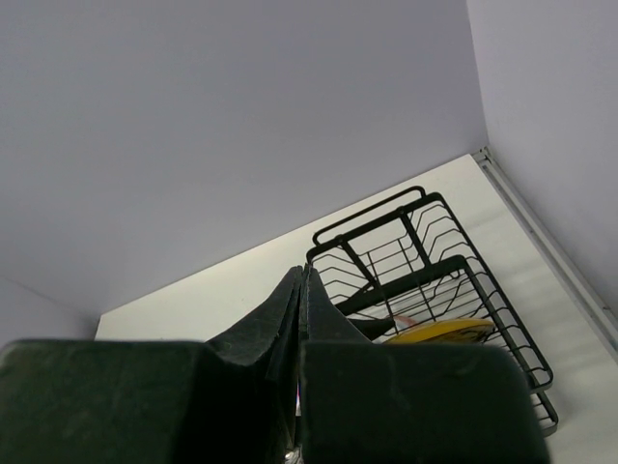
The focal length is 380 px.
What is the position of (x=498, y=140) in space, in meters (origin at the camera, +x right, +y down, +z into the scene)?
(0.377, -0.185, 0.781)

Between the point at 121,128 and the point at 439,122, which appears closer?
the point at 121,128

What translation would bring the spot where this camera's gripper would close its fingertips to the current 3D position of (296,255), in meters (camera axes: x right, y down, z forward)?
(-0.042, 0.042, 0.758)

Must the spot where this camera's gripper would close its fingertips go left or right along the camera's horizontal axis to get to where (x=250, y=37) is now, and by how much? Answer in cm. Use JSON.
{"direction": "left", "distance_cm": 10.5}

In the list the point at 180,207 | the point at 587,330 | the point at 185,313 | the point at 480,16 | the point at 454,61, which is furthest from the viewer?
the point at 185,313

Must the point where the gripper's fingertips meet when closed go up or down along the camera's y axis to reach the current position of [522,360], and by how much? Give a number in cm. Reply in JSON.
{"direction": "down", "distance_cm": 16.1}

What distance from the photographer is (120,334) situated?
101.7 cm

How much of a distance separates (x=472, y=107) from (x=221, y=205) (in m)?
0.59

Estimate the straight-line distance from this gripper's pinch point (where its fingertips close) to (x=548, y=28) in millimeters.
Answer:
486

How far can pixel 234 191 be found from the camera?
856 millimetres

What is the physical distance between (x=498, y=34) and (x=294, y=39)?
1.067ft

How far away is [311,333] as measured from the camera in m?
0.08

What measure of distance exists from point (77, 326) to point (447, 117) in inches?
44.45

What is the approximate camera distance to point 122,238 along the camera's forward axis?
0.91 m

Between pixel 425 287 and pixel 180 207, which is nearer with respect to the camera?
pixel 425 287

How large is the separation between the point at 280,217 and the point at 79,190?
43.9 cm

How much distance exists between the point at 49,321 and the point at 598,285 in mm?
1251

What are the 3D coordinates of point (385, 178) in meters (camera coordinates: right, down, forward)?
(0.162, -0.121, 0.890)

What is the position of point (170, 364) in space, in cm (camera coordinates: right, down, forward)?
(-1.3, 1.2, 3.3)

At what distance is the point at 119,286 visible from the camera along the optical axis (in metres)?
1.03

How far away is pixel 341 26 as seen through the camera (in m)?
0.64

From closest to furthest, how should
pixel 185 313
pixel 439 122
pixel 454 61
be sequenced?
pixel 454 61 < pixel 439 122 < pixel 185 313

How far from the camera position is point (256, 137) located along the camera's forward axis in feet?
2.52

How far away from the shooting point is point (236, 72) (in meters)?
0.67

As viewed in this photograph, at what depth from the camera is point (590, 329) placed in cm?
56.3

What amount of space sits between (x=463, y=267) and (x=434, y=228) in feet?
0.44
